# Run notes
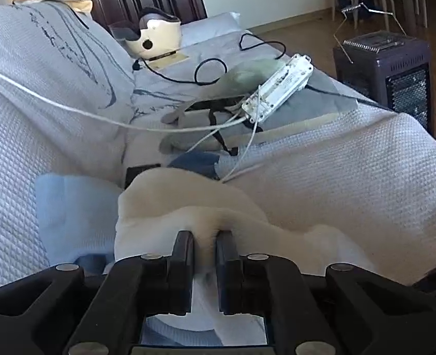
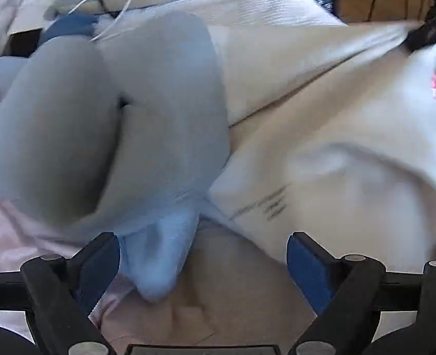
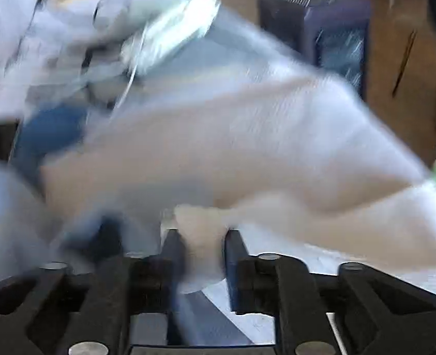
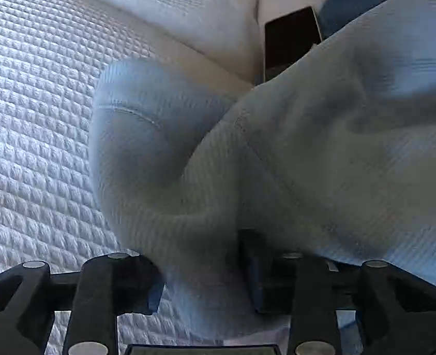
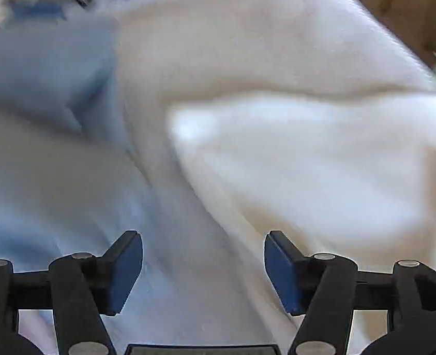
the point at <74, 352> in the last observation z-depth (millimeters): 62
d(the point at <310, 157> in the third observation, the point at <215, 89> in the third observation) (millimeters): 223
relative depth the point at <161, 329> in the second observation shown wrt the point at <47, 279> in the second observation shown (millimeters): 206
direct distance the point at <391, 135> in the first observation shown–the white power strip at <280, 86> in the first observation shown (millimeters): 240
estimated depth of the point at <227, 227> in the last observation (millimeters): 276
